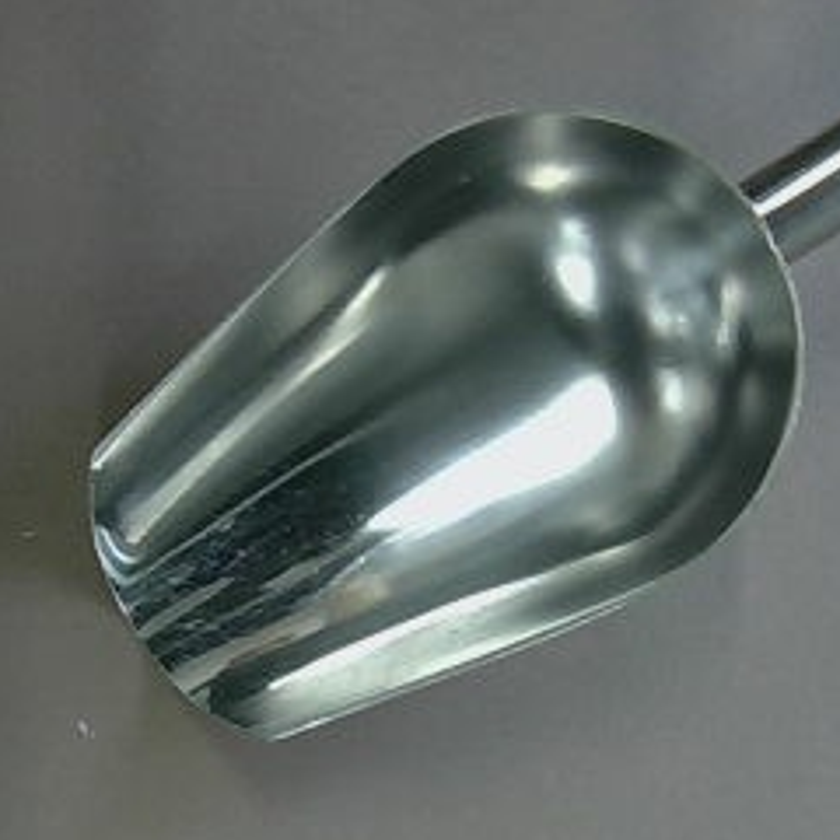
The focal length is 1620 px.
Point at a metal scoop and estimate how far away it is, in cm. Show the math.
Pixel: (509, 393)
Endpoints: (523, 114), (783, 435)
Span in pixels = √((783 - 523)² + (435 - 114)²) = 413 px
Real span ≈ 8.1 cm
Depth = focal length × real span / span in pixels = 1620 × 8.1 / 413 = 31.8 cm
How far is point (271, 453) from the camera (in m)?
0.325
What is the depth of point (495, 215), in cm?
32.0
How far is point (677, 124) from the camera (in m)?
0.354
